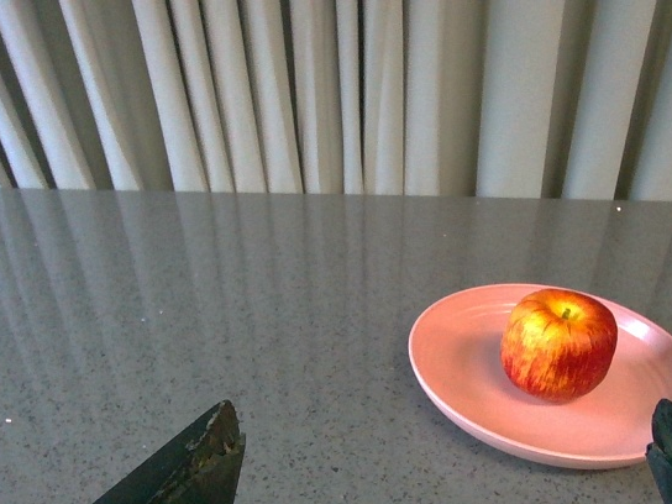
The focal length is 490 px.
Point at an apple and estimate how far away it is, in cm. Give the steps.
Position in the image: (558, 342)
Edge pixels: (505, 327), (610, 362)
Size in pixels = √((610 − 505)² + (362 − 327)²) = 111 px
Physical size ≈ 6.7 cm
Distance = focal length × physical size / size in pixels = 490 × 6.7 / 111 = 29.6 cm
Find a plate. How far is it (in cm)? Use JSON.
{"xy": [599, 431], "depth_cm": 30.5}
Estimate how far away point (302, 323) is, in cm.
41.8
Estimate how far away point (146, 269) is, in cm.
50.3
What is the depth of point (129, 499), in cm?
7.0
